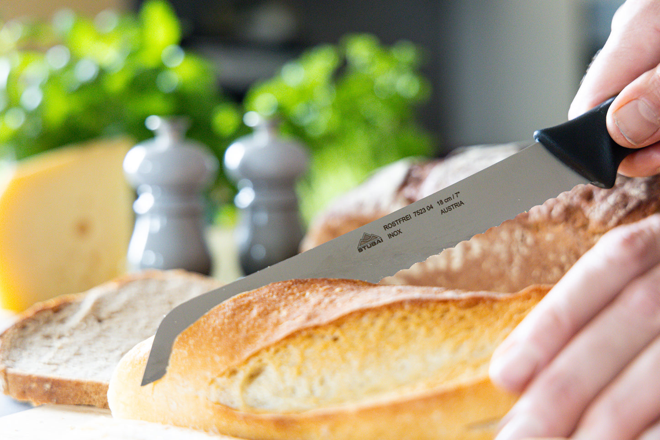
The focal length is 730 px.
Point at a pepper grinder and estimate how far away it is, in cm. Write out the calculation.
Pixel: (266, 193)
Edge pixels: (259, 115), (267, 265)
Size in the image = sqrt((267 - 259)^2 + (265 - 115)^2) = 150 px
Physical size ≈ 10.4 cm
Distance = focal length * physical size / size in the image = 730 * 10.4 / 150 = 50.6 cm
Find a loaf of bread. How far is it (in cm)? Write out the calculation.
Pixel: (399, 189)
Edge pixels: (302, 241), (516, 143)
Size in the image = sqrt((516 - 302)^2 + (241 - 143)^2) = 235 px
Physical size ≈ 14.0 cm
Distance = focal length * physical size / size in the image = 730 * 14.0 / 235 = 43.5 cm
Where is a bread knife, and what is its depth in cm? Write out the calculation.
Pixel: (432, 220)
Edge pixels: (152, 346), (614, 141)
Size in the image = sqrt((614 - 152)^2 + (346 - 141)^2) = 505 px
Physical size ≈ 20.2 cm
Distance = focal length * physical size / size in the image = 730 * 20.2 / 505 = 29.2 cm
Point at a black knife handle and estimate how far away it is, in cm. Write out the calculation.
Pixel: (587, 145)
Edge pixels: (544, 128), (618, 165)
Size in the image = sqrt((618 - 544)^2 + (165 - 128)^2) = 83 px
Physical size ≈ 3.4 cm
Distance = focal length * physical size / size in the image = 730 * 3.4 / 83 = 29.9 cm
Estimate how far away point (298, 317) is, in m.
0.271
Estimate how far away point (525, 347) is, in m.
0.248
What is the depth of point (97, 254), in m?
0.533
